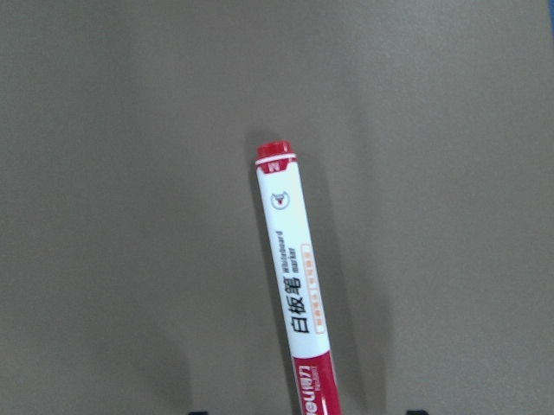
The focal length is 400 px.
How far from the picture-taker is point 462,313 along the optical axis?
16.1 cm

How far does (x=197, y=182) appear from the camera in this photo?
0.158m

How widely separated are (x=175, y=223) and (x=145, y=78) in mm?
58

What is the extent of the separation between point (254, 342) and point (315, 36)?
123mm

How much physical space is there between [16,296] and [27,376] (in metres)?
0.033

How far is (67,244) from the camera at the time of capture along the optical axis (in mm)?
161

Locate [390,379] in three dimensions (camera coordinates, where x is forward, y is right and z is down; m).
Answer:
(0.161, 0.046, 0.069)

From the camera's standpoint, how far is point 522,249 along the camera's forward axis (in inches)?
6.32

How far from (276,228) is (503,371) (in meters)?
0.110

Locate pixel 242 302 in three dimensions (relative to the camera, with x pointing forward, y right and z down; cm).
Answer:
(15.9, -1.4, 3.7)

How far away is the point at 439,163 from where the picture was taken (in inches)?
6.18

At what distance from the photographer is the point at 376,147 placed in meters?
0.157

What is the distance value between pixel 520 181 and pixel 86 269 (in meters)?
0.177

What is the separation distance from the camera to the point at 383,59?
156mm

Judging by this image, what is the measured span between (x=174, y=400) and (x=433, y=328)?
0.109 m

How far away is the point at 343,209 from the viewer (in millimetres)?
158

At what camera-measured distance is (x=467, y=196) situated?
0.158 metres

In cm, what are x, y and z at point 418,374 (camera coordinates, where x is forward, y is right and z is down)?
(16.1, 5.7, 6.6)
